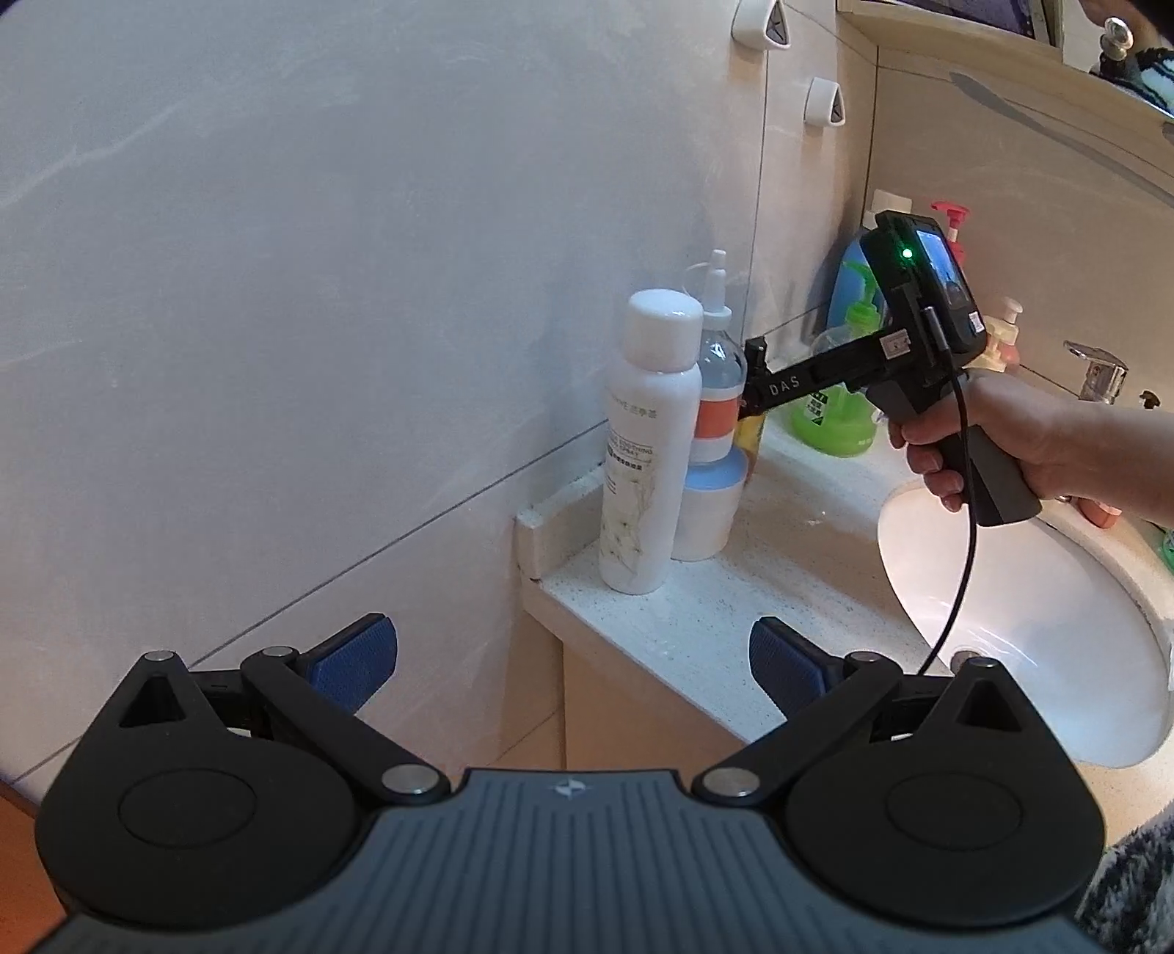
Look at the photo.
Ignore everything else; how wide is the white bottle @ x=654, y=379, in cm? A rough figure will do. My estimate is 4 cm.
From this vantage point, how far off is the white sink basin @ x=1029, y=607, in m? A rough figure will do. 0.42 m or so.
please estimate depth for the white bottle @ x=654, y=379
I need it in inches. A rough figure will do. That's 9 in.
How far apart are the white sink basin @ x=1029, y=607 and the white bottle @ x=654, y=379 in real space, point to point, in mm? They're about 514 mm apart.
